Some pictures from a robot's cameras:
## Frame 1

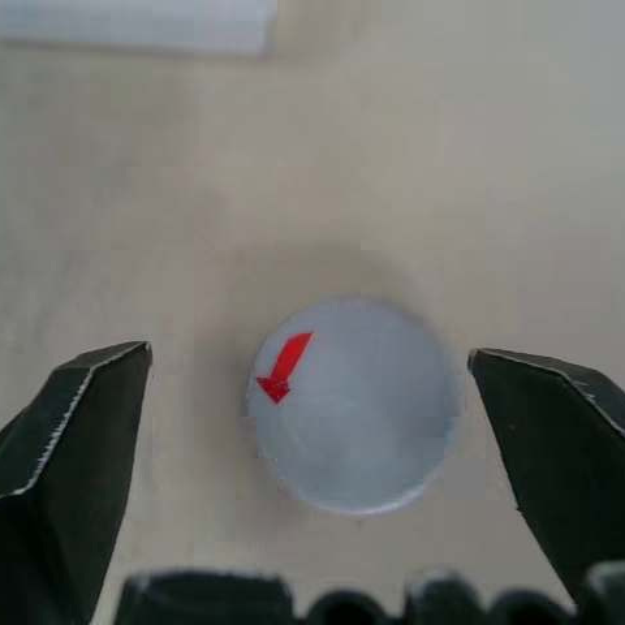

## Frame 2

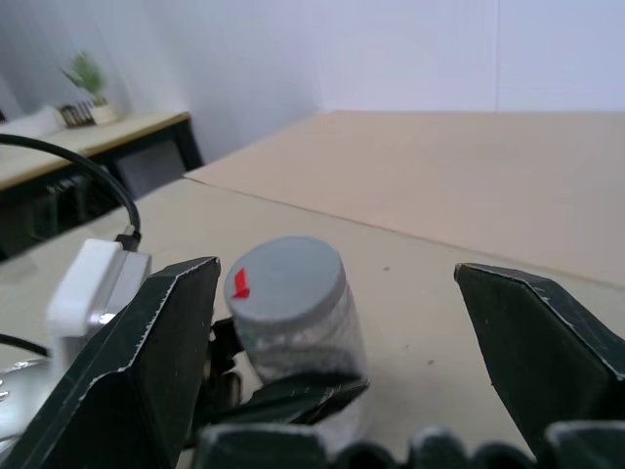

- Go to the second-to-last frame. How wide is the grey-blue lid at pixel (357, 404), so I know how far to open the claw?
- 4.8 centimetres
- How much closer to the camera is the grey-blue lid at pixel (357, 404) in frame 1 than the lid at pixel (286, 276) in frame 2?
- 6.1 centimetres
